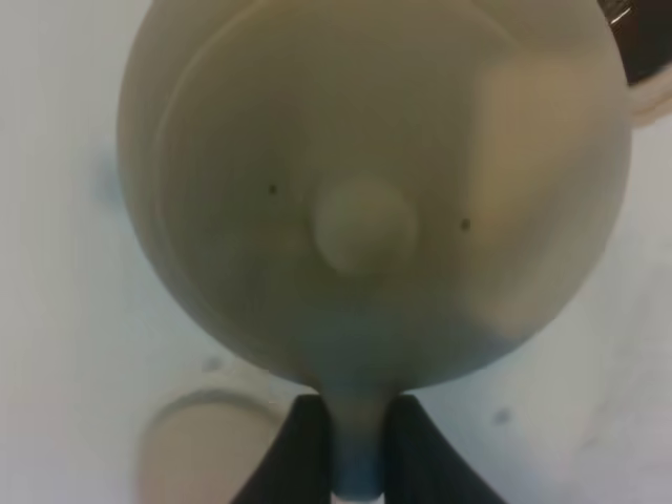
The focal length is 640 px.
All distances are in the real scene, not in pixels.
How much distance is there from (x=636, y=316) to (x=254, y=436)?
0.202 meters

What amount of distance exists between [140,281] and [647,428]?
260mm

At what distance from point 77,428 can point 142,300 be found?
112 mm

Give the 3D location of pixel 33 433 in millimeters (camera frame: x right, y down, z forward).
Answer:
(-201, 123, 429)

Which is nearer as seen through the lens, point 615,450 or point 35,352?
point 615,450

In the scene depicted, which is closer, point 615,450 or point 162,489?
point 615,450

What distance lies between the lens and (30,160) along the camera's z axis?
36.9cm

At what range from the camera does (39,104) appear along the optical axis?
35.5cm

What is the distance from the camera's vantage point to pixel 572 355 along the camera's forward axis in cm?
26.0

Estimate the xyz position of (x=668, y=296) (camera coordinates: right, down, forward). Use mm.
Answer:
(123, 18, 238)

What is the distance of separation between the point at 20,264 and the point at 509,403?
0.980 feet

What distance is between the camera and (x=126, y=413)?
1.270 feet

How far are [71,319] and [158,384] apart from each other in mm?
70

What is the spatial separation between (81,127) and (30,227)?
7.8 centimetres

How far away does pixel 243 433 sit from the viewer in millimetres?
349

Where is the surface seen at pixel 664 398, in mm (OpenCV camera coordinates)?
(127, 58, 249)

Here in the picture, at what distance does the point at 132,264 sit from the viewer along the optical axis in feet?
1.175

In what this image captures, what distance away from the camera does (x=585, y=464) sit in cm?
27.0

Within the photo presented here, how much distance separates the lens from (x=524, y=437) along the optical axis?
0.279 m

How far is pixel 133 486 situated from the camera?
0.402m

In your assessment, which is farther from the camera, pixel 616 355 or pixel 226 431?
pixel 226 431
